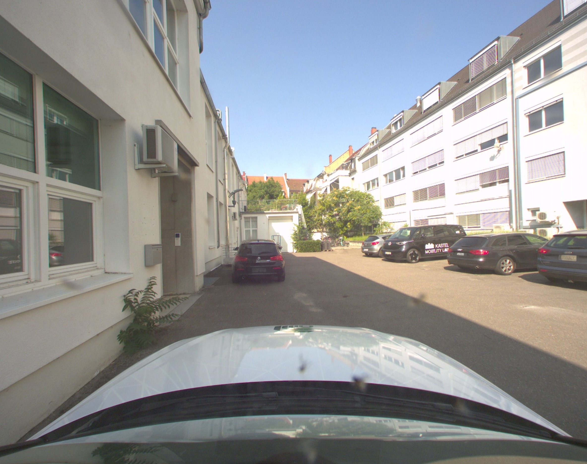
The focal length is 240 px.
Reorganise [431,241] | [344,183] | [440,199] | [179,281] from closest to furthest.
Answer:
[179,281] → [431,241] → [440,199] → [344,183]

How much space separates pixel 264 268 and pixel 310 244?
576 inches

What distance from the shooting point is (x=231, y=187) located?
17.4 metres

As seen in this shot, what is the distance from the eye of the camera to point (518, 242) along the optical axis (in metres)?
8.82

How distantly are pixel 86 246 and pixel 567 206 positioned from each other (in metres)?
21.9

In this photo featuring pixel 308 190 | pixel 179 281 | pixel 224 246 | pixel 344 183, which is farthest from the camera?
pixel 308 190

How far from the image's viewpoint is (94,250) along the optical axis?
317 cm

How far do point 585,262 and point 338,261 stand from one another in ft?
28.9

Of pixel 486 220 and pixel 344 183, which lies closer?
pixel 486 220

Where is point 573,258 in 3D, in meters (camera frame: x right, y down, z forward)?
(6.95, 0.64, 6.10)

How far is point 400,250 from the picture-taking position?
12.2 meters

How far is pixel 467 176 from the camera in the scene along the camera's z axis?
19958mm

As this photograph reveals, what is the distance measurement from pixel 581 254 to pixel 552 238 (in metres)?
0.85

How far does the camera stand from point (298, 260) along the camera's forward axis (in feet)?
48.1

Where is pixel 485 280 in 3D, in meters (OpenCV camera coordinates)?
(5.96, 1.48, 7.57)

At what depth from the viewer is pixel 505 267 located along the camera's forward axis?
833cm

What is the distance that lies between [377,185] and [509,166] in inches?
666

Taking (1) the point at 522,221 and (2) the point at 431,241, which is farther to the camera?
(1) the point at 522,221

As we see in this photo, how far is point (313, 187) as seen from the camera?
52.4 meters

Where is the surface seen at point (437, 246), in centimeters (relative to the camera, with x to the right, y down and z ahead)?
(743, 74, 1261)

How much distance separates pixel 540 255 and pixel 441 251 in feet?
19.6

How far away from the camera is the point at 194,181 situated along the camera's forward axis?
21.8ft

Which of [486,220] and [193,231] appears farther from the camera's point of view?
[486,220]
